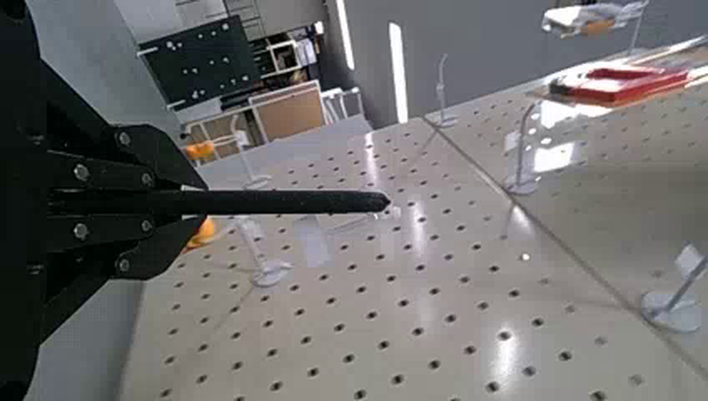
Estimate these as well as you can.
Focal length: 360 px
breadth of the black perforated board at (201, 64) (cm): 77.3
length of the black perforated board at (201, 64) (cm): 109.8
